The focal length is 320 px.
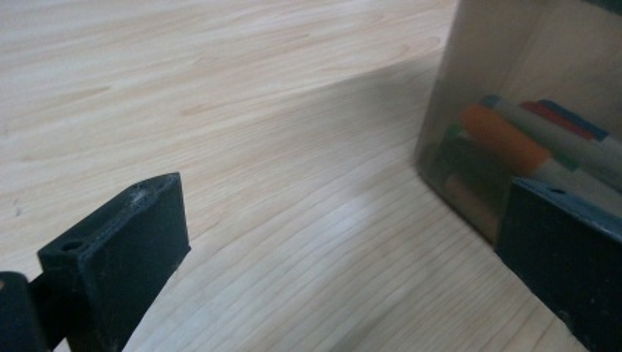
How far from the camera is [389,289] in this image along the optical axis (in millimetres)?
148

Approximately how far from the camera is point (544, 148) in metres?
0.113

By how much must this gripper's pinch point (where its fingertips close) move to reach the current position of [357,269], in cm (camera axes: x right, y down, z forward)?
(1.3, 3.7, 3.9)

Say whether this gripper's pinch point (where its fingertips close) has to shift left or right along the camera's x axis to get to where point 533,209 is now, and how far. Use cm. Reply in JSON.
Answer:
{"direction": "right", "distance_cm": 4.5}

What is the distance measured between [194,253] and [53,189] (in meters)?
0.089

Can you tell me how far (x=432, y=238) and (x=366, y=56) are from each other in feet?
0.601

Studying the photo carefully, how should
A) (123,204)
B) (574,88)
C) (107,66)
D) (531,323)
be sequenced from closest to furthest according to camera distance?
(123,204) < (574,88) < (531,323) < (107,66)

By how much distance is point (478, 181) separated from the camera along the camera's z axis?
6.24 inches

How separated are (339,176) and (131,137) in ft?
0.435

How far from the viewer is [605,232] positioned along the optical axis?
63 millimetres

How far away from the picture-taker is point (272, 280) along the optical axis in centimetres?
14.6

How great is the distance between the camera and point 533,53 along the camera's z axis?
0.104 meters

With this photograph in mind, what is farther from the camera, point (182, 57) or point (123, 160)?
point (182, 57)

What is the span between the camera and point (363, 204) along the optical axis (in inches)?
7.01

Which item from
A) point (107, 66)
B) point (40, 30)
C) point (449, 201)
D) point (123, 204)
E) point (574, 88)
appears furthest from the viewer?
point (40, 30)

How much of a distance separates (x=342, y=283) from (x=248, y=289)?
0.141 feet

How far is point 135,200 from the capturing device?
0.238ft

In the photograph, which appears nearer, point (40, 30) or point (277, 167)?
point (277, 167)

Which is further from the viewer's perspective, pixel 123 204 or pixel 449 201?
pixel 449 201

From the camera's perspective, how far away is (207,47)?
27.4 cm

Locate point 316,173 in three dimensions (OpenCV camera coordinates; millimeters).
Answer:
(3, -2, 191)

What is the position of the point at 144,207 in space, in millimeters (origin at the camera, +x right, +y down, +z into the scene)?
(-37, 7, 71)

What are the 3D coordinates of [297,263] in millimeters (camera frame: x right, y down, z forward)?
(-7, 42, 153)

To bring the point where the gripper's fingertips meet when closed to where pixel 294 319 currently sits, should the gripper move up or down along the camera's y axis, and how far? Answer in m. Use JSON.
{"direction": "down", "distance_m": 0.054}

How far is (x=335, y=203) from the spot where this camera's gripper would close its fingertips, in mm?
65

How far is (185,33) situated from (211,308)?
0.828 feet

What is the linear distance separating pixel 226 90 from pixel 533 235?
0.214m
